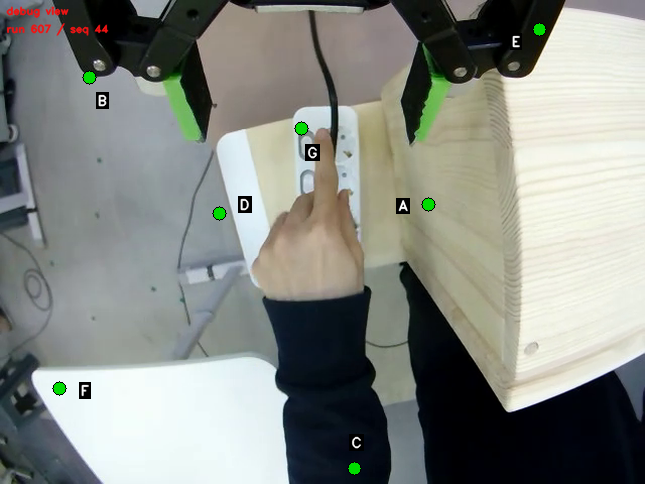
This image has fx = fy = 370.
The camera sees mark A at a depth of 28.7 cm.
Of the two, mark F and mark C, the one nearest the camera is mark C.
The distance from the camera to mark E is 7.0 cm.
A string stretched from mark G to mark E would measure 31.5 cm.
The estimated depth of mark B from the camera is 125.1 cm.
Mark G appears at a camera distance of 37.1 cm.
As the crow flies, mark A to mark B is 159.9 cm.
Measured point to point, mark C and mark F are 70.2 cm apart.
